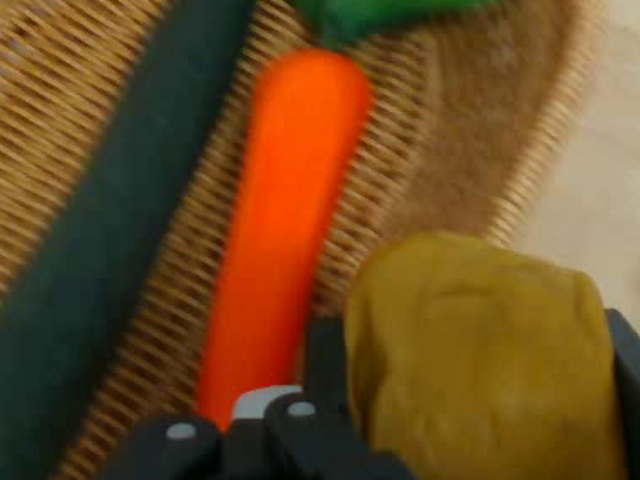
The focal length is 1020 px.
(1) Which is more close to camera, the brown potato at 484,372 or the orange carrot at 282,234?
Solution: the brown potato
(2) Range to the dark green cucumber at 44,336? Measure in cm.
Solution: 28.9 centimetres
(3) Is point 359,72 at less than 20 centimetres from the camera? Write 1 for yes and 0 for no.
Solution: 0
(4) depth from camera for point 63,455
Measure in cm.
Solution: 28.7 centimetres
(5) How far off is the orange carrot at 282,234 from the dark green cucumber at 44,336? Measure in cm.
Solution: 7.9 centimetres
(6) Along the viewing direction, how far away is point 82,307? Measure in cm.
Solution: 29.8 centimetres
